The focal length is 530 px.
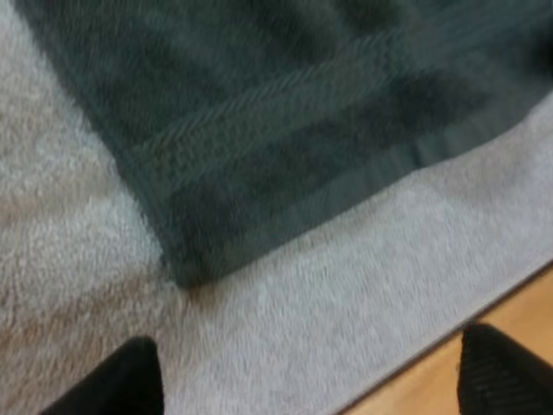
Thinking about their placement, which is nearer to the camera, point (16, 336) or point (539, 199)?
point (16, 336)

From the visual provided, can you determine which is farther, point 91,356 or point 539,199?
point 539,199

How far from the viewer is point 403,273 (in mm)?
280

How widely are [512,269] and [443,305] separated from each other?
0.053 meters

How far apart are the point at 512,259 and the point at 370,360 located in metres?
0.108

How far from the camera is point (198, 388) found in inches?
9.04

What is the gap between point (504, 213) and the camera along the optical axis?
1.014 feet

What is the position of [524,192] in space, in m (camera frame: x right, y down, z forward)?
(0.142, -0.015, 0.317)

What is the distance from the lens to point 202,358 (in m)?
0.232

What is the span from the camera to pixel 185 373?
0.745 feet

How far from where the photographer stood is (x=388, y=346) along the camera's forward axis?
10.92 inches

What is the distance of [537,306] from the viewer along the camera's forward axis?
1.050ft

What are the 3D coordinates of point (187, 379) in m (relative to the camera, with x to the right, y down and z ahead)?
(-0.042, 0.070, 0.227)

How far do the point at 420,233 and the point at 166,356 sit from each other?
0.146m

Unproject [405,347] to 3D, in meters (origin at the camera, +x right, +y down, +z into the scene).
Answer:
(0.063, 0.069, 0.282)

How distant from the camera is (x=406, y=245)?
28.1 cm

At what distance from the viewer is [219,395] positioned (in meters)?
0.236

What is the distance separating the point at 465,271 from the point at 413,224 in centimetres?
4.3

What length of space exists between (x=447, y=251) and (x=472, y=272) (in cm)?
2.1

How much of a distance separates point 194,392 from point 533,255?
0.213 metres
